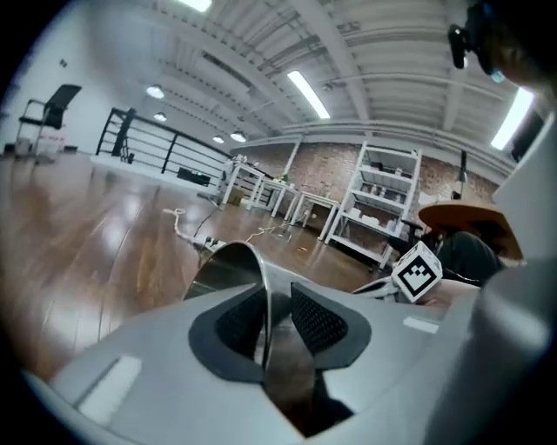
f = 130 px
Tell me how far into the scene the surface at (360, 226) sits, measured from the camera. 231 cm
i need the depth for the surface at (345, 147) 279 cm
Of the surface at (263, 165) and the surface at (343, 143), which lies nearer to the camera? The surface at (343, 143)
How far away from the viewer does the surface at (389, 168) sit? 202 cm
